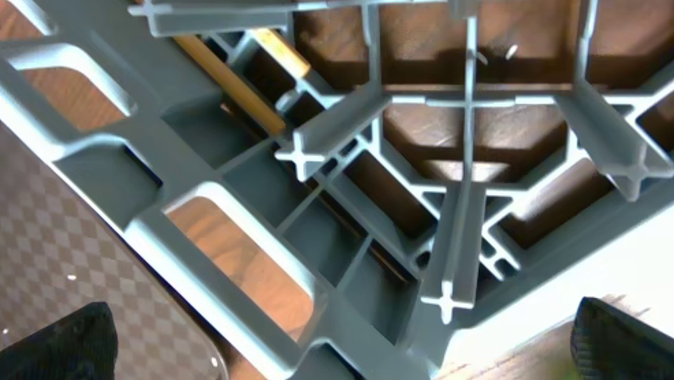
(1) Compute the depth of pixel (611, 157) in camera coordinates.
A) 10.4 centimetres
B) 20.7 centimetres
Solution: A
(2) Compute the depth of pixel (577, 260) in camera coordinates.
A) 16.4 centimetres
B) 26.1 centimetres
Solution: A
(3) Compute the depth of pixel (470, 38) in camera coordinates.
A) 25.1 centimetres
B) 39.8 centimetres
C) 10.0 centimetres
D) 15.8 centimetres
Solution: D
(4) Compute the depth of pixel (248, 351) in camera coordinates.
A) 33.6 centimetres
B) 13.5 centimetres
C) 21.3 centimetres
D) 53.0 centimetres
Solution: B
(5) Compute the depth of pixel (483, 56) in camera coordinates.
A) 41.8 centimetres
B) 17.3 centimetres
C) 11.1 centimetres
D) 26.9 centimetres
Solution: B
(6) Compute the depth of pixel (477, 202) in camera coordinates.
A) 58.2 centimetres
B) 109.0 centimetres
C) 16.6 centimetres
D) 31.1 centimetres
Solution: C
